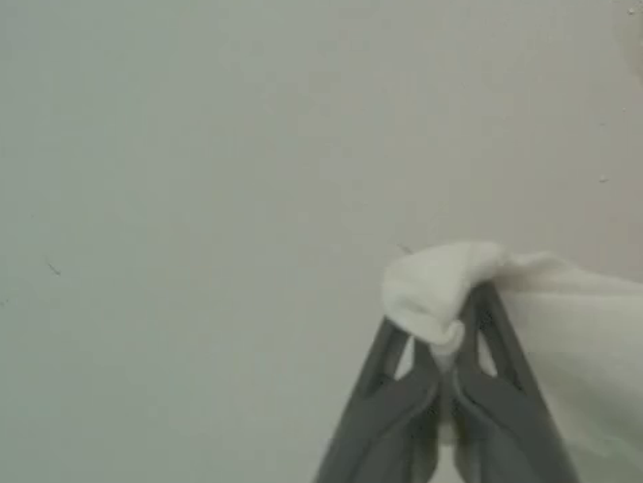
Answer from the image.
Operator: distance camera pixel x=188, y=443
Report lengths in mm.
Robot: About 423 millimeters.
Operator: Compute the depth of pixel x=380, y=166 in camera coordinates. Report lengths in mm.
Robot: It's about 402 millimeters away.
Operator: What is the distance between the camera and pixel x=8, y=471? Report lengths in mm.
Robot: Approximately 431 millimeters.
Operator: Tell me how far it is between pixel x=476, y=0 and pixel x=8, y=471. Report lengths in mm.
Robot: 392 millimeters
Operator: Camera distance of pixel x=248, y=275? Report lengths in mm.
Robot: It's 413 millimeters away.
